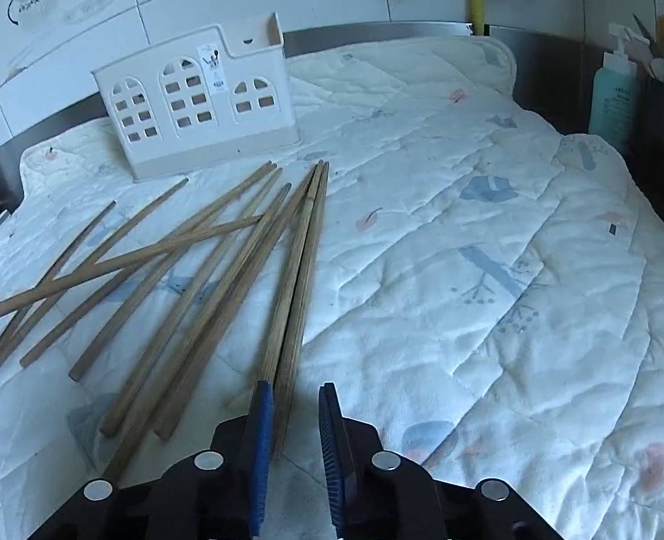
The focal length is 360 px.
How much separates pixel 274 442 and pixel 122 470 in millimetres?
67

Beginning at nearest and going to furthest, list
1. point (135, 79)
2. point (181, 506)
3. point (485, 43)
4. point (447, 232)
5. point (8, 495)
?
point (181, 506)
point (8, 495)
point (447, 232)
point (135, 79)
point (485, 43)

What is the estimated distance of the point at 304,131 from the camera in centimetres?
38.2

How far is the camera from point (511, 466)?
10.1 centimetres

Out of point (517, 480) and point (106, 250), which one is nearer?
point (517, 480)

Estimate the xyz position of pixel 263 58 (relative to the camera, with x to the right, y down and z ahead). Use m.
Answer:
(-0.057, -0.196, 0.288)

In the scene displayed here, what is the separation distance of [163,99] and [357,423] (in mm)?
335

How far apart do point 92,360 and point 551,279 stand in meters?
0.252

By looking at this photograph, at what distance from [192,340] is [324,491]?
3.74 inches

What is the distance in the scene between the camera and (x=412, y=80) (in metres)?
0.420

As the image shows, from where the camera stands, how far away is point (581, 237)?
190 millimetres

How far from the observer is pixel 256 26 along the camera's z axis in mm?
310

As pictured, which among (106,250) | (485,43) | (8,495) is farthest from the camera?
(485,43)

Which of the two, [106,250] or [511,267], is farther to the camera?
[106,250]

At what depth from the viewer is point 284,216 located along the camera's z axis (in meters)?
0.235

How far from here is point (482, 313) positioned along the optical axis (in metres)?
0.156

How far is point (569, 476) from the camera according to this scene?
9.3 centimetres

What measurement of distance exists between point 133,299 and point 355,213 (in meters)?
0.150

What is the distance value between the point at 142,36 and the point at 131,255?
391mm

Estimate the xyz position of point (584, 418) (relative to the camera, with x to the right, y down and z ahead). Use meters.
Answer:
(0.102, 0.055, 0.108)

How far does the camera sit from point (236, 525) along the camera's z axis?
5.8cm

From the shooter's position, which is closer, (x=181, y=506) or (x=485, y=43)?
(x=181, y=506)

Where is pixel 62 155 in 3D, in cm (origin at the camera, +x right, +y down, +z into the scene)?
(-42.2, -19.8, 43.9)
